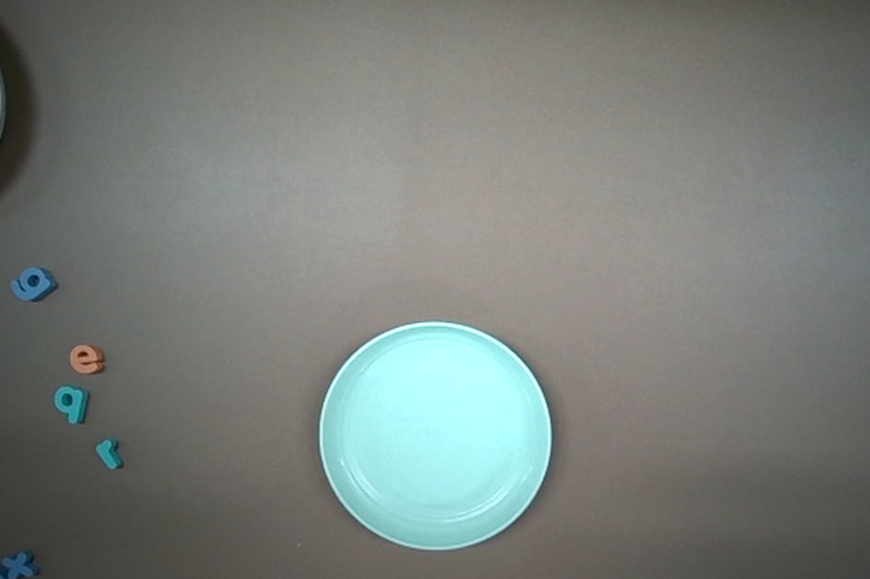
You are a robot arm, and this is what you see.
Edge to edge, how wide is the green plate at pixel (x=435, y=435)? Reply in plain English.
That'd be about 20.0 centimetres.
